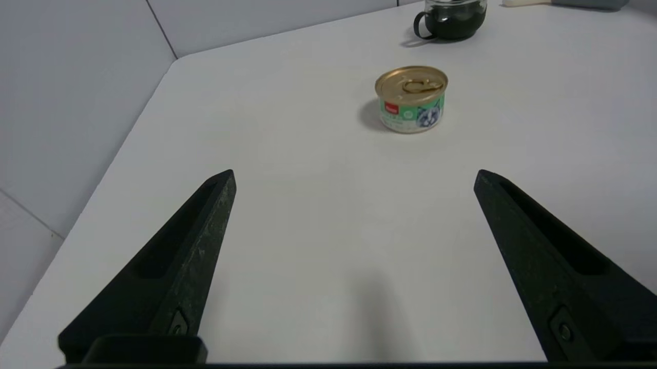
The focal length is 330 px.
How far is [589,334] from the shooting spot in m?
0.07

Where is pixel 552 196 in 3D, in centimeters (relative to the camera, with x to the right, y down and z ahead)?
(16.7, 1.1, 24.1)

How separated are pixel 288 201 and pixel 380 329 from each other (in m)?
0.13

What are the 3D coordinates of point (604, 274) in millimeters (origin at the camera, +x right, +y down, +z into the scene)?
(62, 21, 73)

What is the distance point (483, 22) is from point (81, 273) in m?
0.54

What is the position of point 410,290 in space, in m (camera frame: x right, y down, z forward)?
(0.055, 0.070, 0.212)

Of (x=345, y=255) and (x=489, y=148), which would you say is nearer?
(x=345, y=255)

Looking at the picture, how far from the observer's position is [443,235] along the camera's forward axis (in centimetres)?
23.6

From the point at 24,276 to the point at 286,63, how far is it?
381mm

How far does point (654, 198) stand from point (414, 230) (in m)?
0.16

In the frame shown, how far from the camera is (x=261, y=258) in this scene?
252 millimetres

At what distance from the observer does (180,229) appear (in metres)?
0.09

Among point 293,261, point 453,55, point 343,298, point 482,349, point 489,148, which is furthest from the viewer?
point 453,55

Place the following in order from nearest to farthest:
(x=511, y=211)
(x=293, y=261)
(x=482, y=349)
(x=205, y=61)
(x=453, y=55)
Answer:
(x=511, y=211), (x=482, y=349), (x=293, y=261), (x=453, y=55), (x=205, y=61)

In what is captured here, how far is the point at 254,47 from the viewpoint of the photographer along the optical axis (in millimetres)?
551

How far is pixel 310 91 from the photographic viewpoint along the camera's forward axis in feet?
1.35

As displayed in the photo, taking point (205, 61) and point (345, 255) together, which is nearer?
point (345, 255)

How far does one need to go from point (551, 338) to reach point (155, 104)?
517 millimetres

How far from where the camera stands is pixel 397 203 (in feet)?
0.87

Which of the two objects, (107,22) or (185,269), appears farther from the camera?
(107,22)

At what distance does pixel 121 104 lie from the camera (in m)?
0.44

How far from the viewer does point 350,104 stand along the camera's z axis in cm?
37.5

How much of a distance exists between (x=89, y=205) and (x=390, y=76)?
0.34 m
